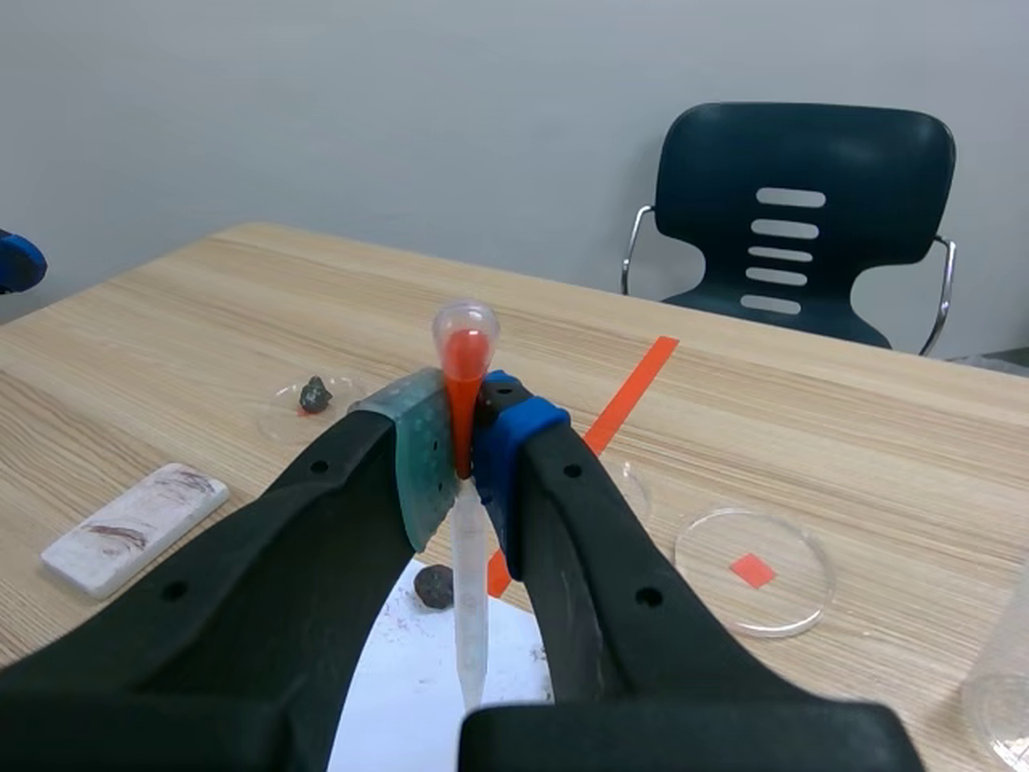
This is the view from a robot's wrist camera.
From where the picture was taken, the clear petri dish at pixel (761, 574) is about 37.4 cm away.
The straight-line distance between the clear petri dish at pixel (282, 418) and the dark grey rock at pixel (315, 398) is 3.2 cm.
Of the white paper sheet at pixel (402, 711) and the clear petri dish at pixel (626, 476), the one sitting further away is the clear petri dish.
